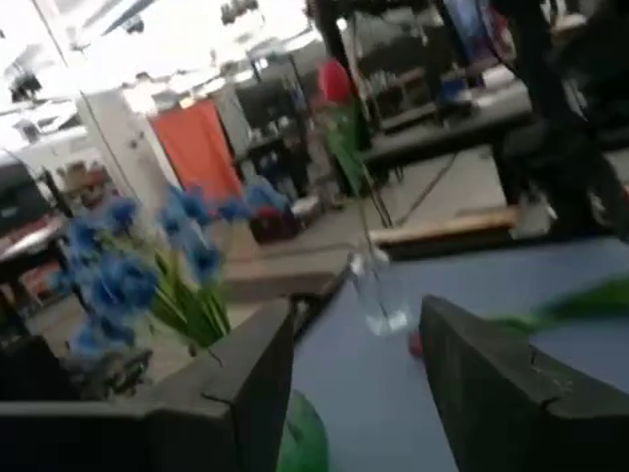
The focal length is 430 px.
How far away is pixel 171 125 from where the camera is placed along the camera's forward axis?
16.838 feet

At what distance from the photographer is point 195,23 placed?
4.801 m

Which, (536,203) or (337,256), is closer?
(536,203)

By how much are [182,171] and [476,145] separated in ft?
15.766

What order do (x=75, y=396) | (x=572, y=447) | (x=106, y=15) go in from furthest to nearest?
(x=106, y=15), (x=75, y=396), (x=572, y=447)

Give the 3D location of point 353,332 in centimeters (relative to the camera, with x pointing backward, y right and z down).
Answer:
(-61.1, 5.5, 13.6)

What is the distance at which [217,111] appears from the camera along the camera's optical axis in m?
5.012

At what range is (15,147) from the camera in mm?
4309

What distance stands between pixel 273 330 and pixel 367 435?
1.263 feet

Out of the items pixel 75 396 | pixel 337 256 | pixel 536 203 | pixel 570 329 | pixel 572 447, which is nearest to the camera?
pixel 572 447

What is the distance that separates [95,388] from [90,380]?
0.603 ft

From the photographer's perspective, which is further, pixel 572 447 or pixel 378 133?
pixel 378 133

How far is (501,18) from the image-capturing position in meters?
0.563

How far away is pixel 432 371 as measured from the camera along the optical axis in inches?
3.78

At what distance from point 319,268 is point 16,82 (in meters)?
3.654

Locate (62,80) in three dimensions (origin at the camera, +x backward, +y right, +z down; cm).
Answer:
(-456.4, -266.5, -163.7)

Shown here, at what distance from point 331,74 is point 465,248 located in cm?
37.0

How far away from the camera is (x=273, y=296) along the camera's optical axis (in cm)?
315.8

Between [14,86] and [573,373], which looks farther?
[14,86]

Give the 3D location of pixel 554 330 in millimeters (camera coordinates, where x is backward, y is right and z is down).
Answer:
(-454, 256, 101)

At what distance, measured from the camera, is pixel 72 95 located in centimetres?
463.5

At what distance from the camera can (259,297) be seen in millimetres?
3230

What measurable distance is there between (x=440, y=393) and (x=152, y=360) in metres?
3.111
